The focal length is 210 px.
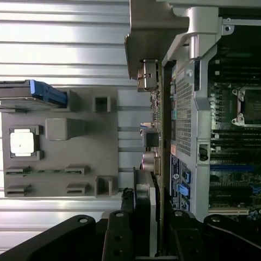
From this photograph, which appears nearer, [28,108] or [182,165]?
[182,165]

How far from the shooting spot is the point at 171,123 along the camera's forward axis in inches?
15.38

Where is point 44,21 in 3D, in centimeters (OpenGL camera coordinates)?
(-16.3, 20.7, -40.9)

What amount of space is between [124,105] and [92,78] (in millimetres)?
81

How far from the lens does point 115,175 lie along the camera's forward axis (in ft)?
1.348

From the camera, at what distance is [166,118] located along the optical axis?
396 mm

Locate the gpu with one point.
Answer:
(148, 76)

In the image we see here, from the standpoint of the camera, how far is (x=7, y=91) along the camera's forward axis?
0.844ft

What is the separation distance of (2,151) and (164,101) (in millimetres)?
324

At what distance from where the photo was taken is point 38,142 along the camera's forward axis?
0.405 meters

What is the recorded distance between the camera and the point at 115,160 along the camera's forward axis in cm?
41.0

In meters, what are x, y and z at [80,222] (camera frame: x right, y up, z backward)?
(-0.023, -0.042, -0.097)

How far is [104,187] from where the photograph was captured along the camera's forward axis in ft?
1.296

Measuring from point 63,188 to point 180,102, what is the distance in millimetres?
268

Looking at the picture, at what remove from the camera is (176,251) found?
7.9cm

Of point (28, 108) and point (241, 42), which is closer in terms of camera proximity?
point (241, 42)

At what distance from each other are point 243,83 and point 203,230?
0.367 metres

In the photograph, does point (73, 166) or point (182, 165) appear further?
point (73, 166)
